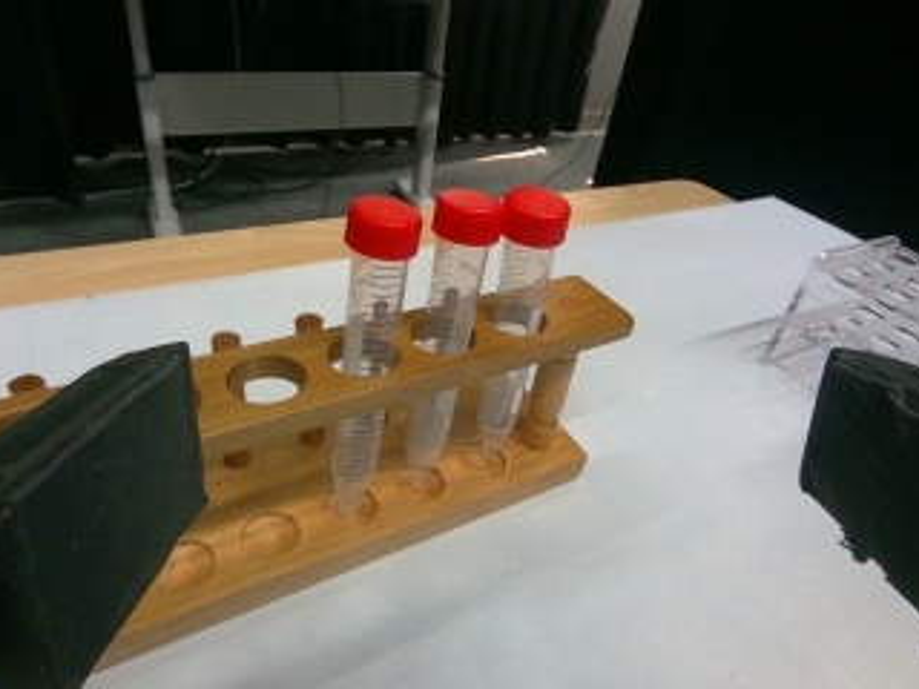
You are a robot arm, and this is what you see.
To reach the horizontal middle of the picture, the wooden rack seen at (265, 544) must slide right.
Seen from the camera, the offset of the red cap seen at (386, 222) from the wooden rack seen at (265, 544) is 4.7 centimetres right, 10.3 centimetres up and 5.2 centimetres back.
